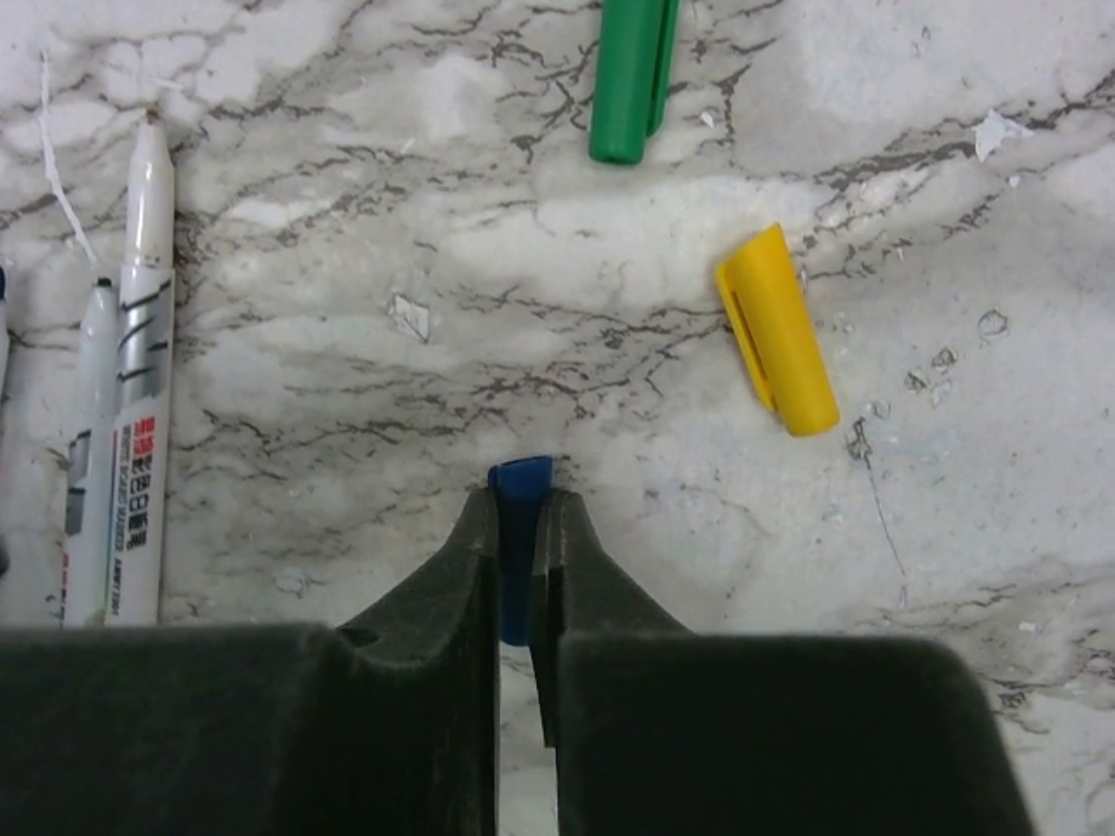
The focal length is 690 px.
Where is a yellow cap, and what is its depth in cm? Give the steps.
Location: (756, 283)
Edges: (745, 246), (808, 434)
Apparent span = sqrt((808 - 745)^2 + (434 - 246)^2) = 198 px
True span: about 3.9 cm
Distance from the camera = focal length * true span / apparent span = 690 * 3.9 / 198 = 13.6 cm
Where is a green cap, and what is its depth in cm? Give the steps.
Location: (636, 26)
Edges: (595, 77), (668, 84)
Apparent span = sqrt((668 - 595)^2 + (84 - 77)^2) = 73 px
True span: about 1.4 cm
Distance from the camera = focal length * true span / apparent span = 690 * 1.4 / 73 = 13.2 cm
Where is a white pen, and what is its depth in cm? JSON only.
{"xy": [141, 436], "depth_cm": 14.7}
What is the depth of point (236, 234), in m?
0.146
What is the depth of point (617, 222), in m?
0.141
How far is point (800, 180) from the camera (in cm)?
13.7
